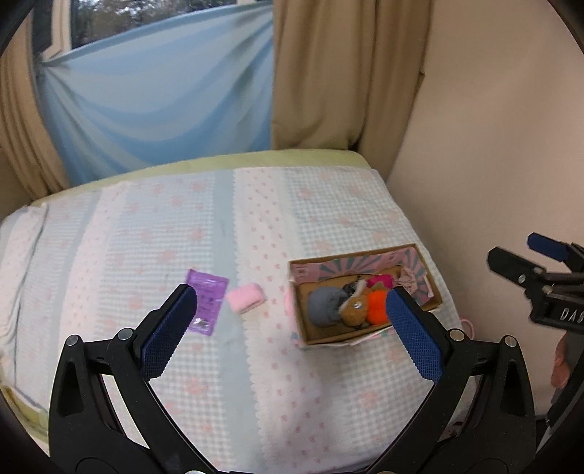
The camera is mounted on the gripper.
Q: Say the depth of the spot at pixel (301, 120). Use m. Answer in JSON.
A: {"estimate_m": 0.769}
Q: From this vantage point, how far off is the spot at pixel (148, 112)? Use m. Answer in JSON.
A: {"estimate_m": 0.739}
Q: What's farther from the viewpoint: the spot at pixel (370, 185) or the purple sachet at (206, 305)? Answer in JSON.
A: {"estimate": "spot at pixel (370, 185)"}
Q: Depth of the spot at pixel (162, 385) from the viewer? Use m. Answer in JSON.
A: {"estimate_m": 0.370}
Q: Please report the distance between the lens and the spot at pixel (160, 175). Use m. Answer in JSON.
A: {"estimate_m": 0.796}
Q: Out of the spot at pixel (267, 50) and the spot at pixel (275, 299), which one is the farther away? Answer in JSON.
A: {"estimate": "spot at pixel (267, 50)"}
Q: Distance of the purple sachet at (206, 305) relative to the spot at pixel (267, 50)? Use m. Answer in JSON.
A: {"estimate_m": 0.940}
